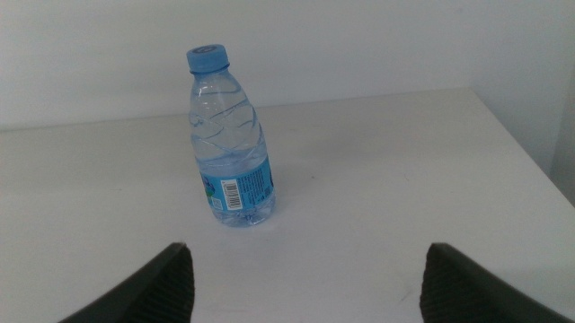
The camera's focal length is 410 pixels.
[request] If someone wrote a plus sign in front of their answer for the length of the blue cap @ (x=207, y=56) minus the length of the bottle @ (x=228, y=142), did they err?
[reply] yes
[request] Discarding the one that sits higher in the picture, which of the blue cap @ (x=207, y=56) or the bottle @ (x=228, y=142) is kept?
[reply] the bottle
